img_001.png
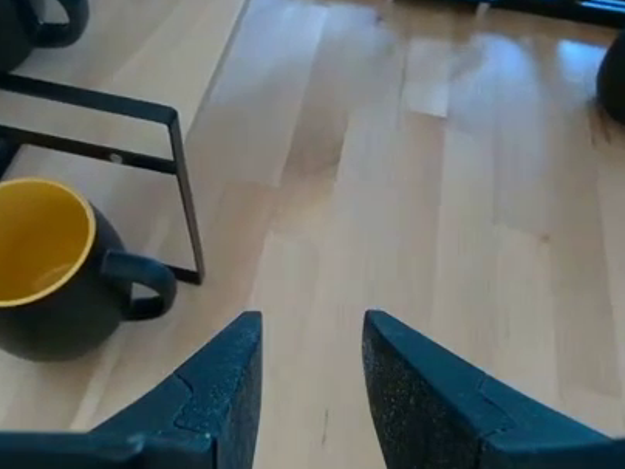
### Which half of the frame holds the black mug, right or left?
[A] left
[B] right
[A]

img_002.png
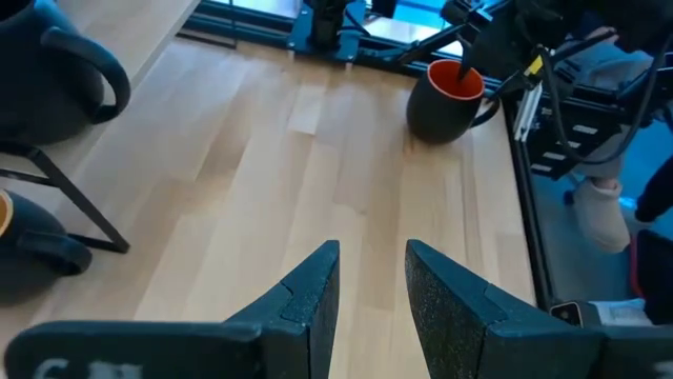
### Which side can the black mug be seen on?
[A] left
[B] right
[B]

